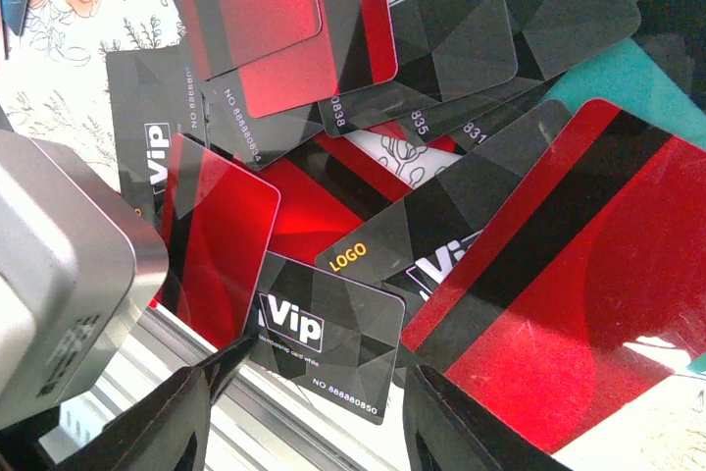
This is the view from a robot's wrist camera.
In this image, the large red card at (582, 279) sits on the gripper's right.
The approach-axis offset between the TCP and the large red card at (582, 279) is 2.0 cm.
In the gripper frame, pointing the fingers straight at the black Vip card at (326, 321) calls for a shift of 0.5 cm right and 2.0 cm down.
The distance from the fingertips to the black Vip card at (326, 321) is 5.7 cm.
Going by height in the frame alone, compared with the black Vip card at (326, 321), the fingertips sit lower.
